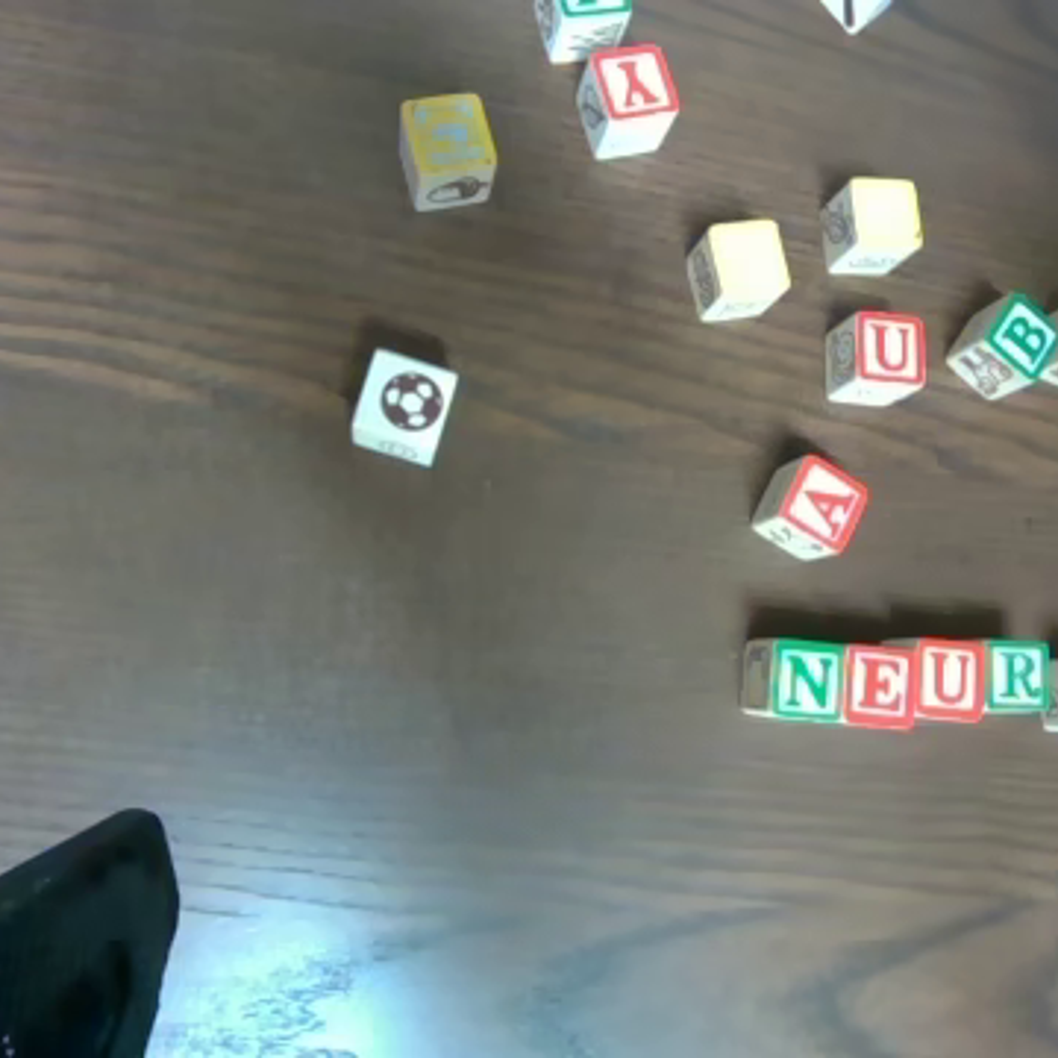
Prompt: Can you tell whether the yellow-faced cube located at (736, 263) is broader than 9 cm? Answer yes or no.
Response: no

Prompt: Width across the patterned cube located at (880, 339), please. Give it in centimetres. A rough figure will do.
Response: 4 cm

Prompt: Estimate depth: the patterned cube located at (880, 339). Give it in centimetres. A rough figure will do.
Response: 39 cm

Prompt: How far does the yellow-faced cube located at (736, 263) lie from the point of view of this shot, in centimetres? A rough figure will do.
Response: 37 cm

